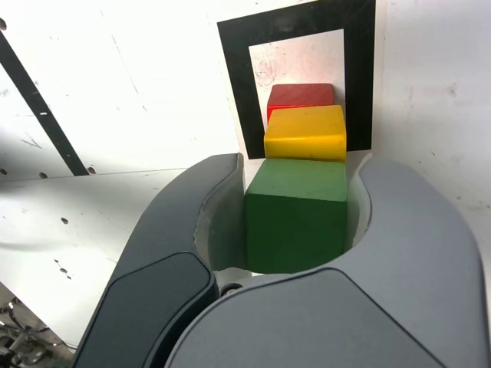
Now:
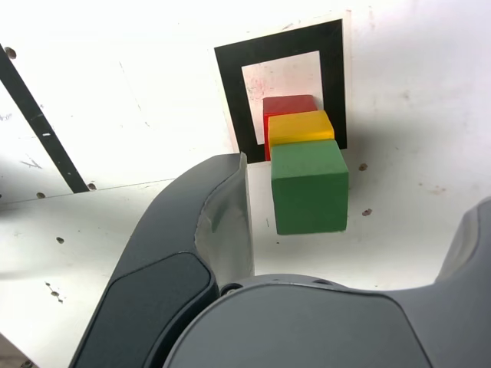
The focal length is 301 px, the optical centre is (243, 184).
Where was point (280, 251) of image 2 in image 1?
hidden
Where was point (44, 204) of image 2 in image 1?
[47, 184]
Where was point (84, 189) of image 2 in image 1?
[84, 173]
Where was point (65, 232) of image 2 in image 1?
[69, 213]
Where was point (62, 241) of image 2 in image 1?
[66, 221]
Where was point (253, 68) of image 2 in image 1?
[262, 49]
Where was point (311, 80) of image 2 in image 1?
[332, 66]
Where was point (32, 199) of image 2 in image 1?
[35, 178]
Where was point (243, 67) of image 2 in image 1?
[251, 47]
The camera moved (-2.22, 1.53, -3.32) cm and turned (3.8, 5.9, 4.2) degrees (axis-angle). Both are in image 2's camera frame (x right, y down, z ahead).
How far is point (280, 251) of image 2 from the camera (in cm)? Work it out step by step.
In image 1: hidden, so can't triangulate
Estimated depth ~ 34.8 cm
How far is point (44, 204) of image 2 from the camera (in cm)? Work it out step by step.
In image 1: (47, 184)
Lens distortion: small
Without the rotation = (47, 184) rotated by (-3.8, -5.9, -4.2) degrees = (0, 222)
Parallax in x = 0 - 44 = -44 px
Pixels from centre = 0 - 243 = -243 px
Depth = (focal length * move right - pixels from centre * move ahead) / parallax = (301 * (-2.22) - (-243) * (-3.32)) / (-44) = (-668.22 - 806.76) / (-44) = -1474.98 / (-44) = 33.5 cm
